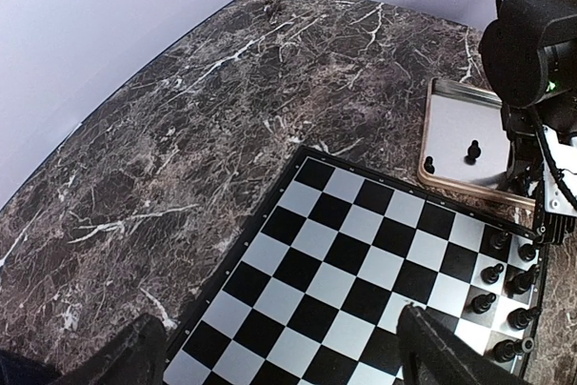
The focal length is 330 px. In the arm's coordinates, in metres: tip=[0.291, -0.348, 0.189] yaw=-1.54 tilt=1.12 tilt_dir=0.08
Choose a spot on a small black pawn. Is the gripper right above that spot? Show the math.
Small black pawn: pixel (490, 274)
Where the gripper would land: (305, 364)
Offset right in the picture: about 0.163 m
Offset up in the picture: about 0.049 m
Picture right, in the arm's axes = (cos(yaw), sin(yaw)) = (cos(-1.54), sin(-1.54)) = (0.031, -1.000)
Picture up, in the arm's axes = (-sin(yaw), cos(yaw)) = (1.000, 0.031)
Move = offset right * picture right + offset up * picture up = 0.163 * (0.031, -1.000) + 0.049 * (1.000, 0.031) = (0.054, -0.161) m
New position = tip + move = (0.291, -0.348) + (0.054, -0.161) = (0.345, -0.509) m
Length of the move = sqrt(0.054^2 + (-0.161)^2) = 0.170 m
Lined up (within 0.02 m)? 0.170 >= 0.02, so no
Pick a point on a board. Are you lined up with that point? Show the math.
Board: pixel (347, 244)
Where the gripper would land: (305, 364)
Offset right in the picture: about 0.041 m
Offset up in the picture: about 0.100 m
Picture right, in the arm's axes = (cos(yaw), sin(yaw)) = (cos(-1.54), sin(-1.54)) = (0.031, -1.000)
Picture up, in the arm's axes = (-sin(yaw), cos(yaw)) = (1.000, 0.031)
Move = offset right * picture right + offset up * picture up = 0.041 * (0.031, -1.000) + 0.100 * (1.000, 0.031) = (0.101, -0.038) m
New position = tip + move = (0.291, -0.348) + (0.101, -0.038) = (0.392, -0.386) m
Length of the move = sqrt(0.101^2 + (-0.038)^2) = 0.108 m
Lined up (within 0.02 m)? 0.108 >= 0.02, so no
